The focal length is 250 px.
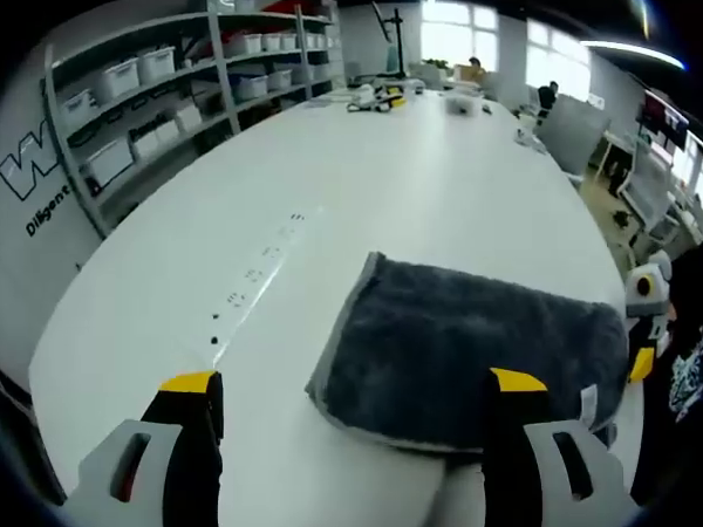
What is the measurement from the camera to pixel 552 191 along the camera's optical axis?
0.421 metres

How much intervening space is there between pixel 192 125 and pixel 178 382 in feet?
8.257

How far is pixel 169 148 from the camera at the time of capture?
55.84 inches

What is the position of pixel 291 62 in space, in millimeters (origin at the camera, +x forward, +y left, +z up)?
(2763, 901, 3044)

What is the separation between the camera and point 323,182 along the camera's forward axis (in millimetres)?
462

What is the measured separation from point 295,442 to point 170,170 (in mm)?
2737

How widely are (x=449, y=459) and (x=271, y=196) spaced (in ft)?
1.571

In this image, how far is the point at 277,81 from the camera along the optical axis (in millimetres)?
2361

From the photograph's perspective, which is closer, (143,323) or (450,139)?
(143,323)

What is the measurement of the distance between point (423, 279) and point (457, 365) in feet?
0.334

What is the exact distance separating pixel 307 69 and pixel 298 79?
212 millimetres

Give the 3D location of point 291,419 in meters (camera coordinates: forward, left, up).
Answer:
(0.187, 0.054, -0.141)

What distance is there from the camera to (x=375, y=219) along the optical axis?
0.369 metres

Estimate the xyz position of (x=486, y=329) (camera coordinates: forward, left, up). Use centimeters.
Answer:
(20.5, -12.9, -6.3)

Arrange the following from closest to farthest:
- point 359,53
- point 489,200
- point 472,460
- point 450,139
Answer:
point 472,460 < point 489,200 < point 450,139 < point 359,53

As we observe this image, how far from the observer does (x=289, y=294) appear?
0.934 feet

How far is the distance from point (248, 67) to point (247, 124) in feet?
3.032

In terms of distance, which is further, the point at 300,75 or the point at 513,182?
the point at 300,75

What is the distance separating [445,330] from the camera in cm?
20.6

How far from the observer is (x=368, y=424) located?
0.155 m

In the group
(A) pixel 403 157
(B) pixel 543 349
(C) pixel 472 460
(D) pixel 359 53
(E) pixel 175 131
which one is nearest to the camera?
(C) pixel 472 460

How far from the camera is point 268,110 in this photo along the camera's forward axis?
109.47 inches

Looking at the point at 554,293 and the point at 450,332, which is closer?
the point at 450,332
